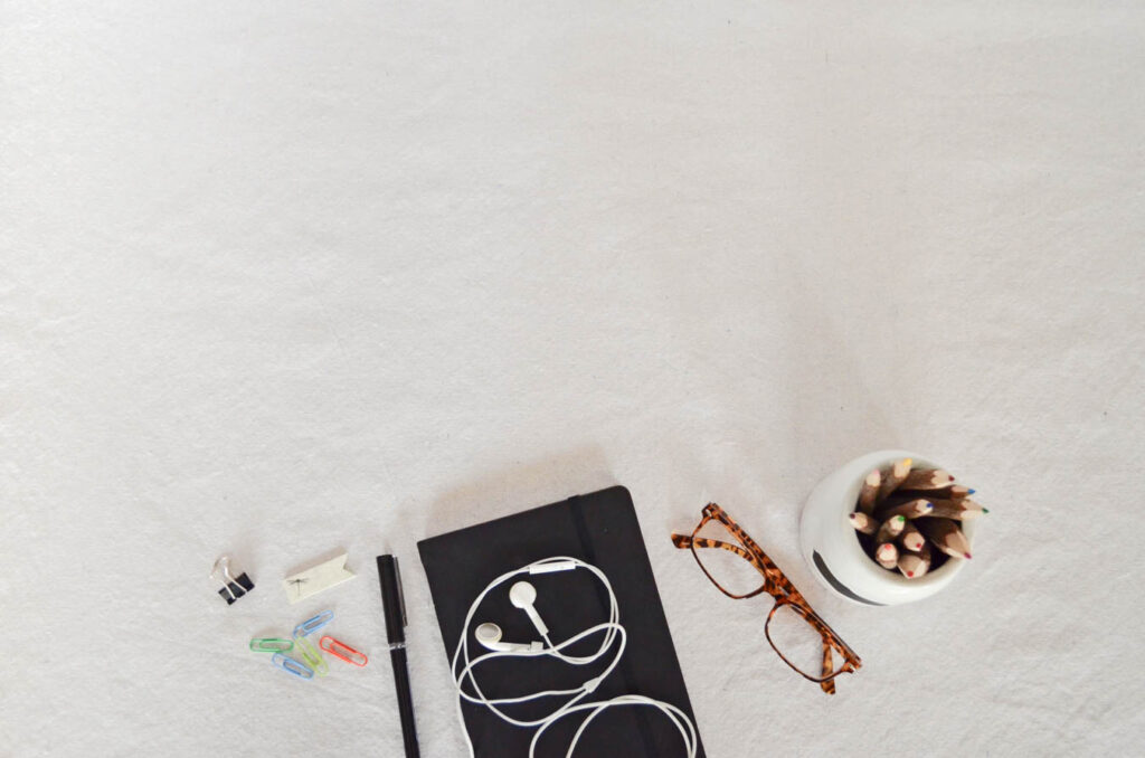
<question>What is the real-world size of the pen clip near (399, 589) at its longest?</question>
<answer>In the real world, the longest dimension of the pen clip near (399, 589) is about 1.8 inches.</answer>
<question>wondering how long the tortoiseshell eyeglass frame near (773, 589) is</question>
<answer>Based on the photo, the length of the tortoiseshell eyeglass frame near (773, 589) is estimated at 5.0 inches.</answer>
<question>Give an estimate of the overall length of the eyeglasses near (789, 602).</question>
<answer>The true length of the eyeglasses near (789, 602), not its pixel size, is 4.9 inches.</answer>
